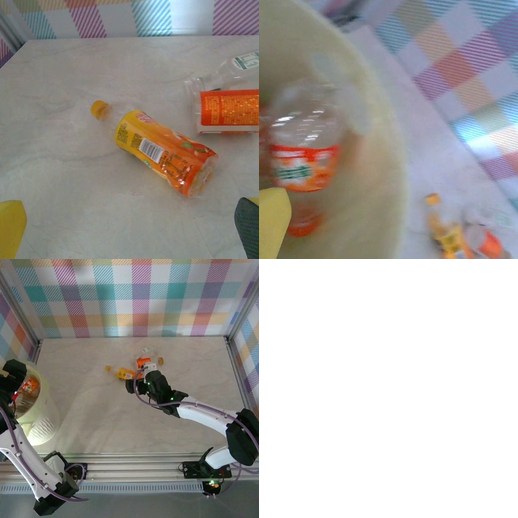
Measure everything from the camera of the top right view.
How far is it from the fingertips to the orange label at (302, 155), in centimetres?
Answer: 14.5 cm.
